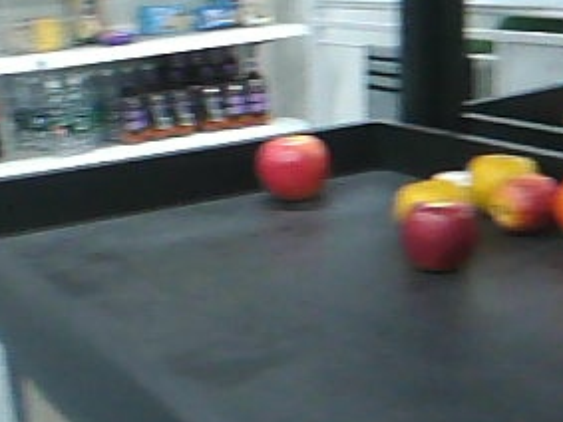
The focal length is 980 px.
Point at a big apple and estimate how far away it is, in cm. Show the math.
Pixel: (293, 162)
Edge pixels: (255, 167), (329, 167)
Span in pixels = 329 - 255 = 74 px
Physical span: about 10.0 cm
Distance from the camera = focal length * physical span / span in pixels = 980 * 10.0 / 74 = 132.4 cm
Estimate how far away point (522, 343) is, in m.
0.872
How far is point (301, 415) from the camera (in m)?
0.768
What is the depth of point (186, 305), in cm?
100.7
